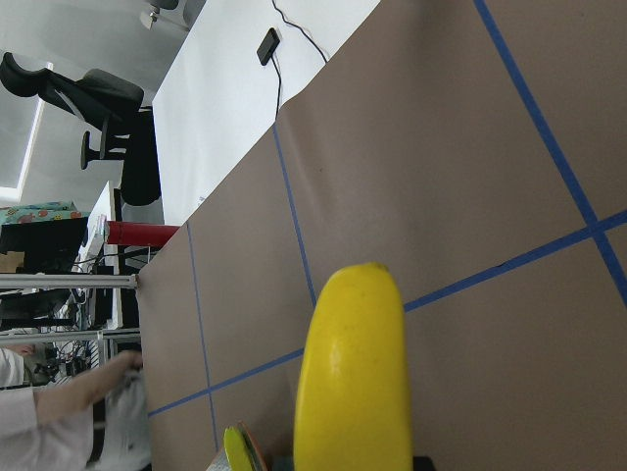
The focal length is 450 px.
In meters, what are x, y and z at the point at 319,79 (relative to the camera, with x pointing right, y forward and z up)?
(0.010, 0.720, 0.245)

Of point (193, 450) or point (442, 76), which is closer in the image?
point (442, 76)

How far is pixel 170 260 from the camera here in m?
1.168

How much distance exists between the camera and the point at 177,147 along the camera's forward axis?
1458 mm

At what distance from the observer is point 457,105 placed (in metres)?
0.518

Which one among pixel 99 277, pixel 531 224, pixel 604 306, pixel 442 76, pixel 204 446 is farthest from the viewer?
pixel 99 277

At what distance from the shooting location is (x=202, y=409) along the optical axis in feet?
3.216

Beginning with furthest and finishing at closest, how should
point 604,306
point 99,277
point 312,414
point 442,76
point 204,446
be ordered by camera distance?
point 99,277
point 204,446
point 442,76
point 604,306
point 312,414

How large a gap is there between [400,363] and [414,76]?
0.497m

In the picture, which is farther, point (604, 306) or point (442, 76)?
point (442, 76)

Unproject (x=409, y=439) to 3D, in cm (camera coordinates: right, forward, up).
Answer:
(2.9, 13.6, -6.2)

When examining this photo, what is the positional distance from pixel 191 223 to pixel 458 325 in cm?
74.3

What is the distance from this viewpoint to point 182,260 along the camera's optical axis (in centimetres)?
110.6

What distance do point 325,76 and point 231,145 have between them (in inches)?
20.34

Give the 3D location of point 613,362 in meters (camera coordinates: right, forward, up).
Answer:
(0.255, 0.382, -0.109)

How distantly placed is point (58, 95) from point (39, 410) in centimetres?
198.8

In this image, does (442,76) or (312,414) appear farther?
(442,76)

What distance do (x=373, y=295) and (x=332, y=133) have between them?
0.559m

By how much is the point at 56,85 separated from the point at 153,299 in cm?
173.2

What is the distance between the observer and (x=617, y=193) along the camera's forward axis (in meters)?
0.387

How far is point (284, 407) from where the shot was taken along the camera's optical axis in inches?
29.44

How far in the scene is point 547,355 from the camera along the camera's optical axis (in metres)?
0.425

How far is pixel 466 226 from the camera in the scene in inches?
19.67
